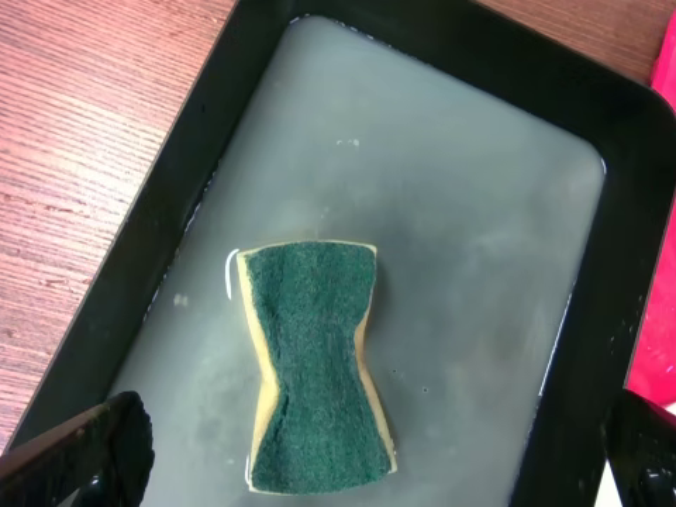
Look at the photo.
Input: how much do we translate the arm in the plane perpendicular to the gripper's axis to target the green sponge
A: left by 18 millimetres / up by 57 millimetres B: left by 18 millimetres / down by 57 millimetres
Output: B
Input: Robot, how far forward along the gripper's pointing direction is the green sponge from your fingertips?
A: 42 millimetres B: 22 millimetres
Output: A
